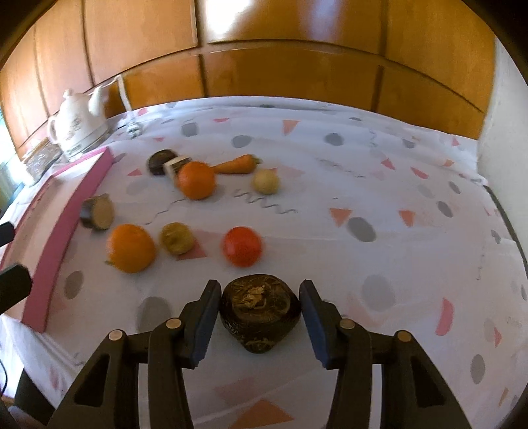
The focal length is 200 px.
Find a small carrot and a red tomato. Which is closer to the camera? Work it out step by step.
Small carrot: at (244, 164), depth ≈ 21.4 cm
Red tomato: at (243, 243), depth ≈ 13.4 cm
Comparison: 13.4 < 21.4
Answer: red tomato
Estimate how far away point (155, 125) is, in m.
0.362
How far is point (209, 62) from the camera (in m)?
0.320
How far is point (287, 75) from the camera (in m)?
0.328
